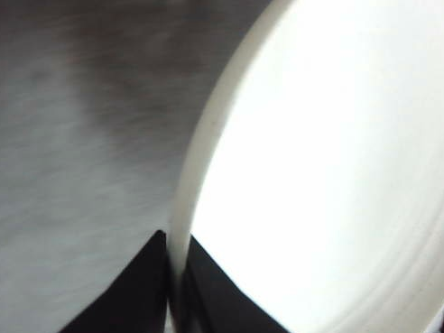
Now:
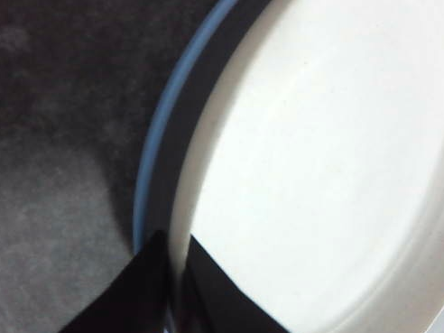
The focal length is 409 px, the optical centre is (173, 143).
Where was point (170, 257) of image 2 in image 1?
on the gripper
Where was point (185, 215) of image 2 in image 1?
moved
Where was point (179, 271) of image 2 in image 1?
on the gripper
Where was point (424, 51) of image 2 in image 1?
out of view
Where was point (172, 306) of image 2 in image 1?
on the gripper
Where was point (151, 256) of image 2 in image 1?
on the gripper
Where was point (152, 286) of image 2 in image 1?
on the gripper
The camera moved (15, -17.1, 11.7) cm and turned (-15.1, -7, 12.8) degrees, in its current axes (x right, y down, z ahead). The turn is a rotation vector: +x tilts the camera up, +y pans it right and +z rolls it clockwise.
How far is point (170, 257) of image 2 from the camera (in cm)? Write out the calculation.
In image 1: it moves with the camera, so can't triangulate
Estimated depth ≈ 10.2 cm
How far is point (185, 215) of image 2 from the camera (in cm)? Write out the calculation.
In image 1: it moved, so can't triangulate
Estimated depth ≈ 9.6 cm
